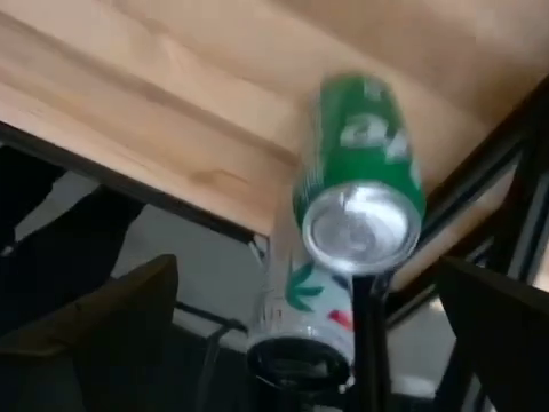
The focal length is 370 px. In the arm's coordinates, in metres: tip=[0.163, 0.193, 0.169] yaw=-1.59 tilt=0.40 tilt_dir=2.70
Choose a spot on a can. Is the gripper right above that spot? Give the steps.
Can: at (357, 193)
Where the gripper would land: (345, 56)
Offset right in the image ≈ 0.012 m
Offset up in the image ≈ -0.018 m
Image right, in the arm's axes = (cos(yaw), sin(yaw)) = (cos(-1.59), sin(-1.59)) = (-0.019, -1.000)
Image up, in the arm's axes = (-sin(yaw), cos(yaw)) = (1.000, -0.019)
Move = offset right × image right + offset up × image up = 0.012 × (-0.019, -1.000) + (-0.018) × (1.000, -0.019) = (-0.018, -0.012) m
Goal = tip + move = (0.163, 0.193) + (-0.018, -0.012) = (0.145, 0.181) m
Length of the move = √((-0.018)² + (-0.012)²) = 0.022 m
Lined up (within 0.02 m)? 0.022 ≥ 0.02, so no
